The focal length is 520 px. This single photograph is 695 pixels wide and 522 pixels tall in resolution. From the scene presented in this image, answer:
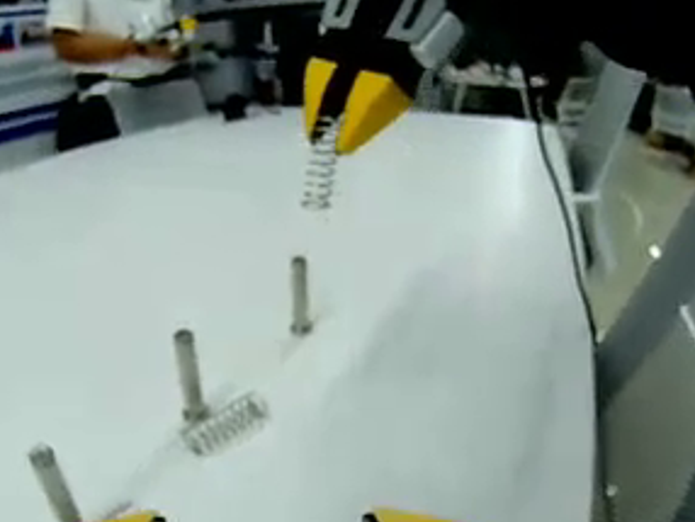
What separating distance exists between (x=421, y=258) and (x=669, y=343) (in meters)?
0.271

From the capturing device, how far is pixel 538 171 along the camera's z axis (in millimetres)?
918

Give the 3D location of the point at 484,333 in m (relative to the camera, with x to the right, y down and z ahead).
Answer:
(0.107, 0.055, 0.387)

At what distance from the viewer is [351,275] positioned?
48.0 cm

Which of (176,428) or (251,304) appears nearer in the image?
(176,428)

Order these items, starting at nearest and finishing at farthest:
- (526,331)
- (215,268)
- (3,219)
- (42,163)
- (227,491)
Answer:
(227,491)
(526,331)
(215,268)
(3,219)
(42,163)

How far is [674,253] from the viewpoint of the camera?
31.3cm

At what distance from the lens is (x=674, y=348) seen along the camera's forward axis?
295 millimetres

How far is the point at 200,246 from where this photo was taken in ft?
1.776

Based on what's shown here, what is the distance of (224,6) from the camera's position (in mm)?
2411

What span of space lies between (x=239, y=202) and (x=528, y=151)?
70.9 cm

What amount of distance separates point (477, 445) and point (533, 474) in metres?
0.038

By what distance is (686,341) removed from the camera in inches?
11.17

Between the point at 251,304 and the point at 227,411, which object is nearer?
the point at 227,411

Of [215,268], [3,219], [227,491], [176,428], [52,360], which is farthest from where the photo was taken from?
[3,219]

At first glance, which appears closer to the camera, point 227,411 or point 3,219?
point 227,411

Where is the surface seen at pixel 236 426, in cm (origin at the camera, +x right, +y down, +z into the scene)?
(-6.1, 9.5, 28.0)

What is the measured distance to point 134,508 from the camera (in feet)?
0.714

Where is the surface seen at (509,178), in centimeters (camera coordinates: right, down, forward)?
(28.2, -14.1, 85.4)

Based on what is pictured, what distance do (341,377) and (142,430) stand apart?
132mm

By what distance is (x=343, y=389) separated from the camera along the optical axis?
0.320 meters

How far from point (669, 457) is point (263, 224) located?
0.493 meters

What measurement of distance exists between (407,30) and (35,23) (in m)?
2.517
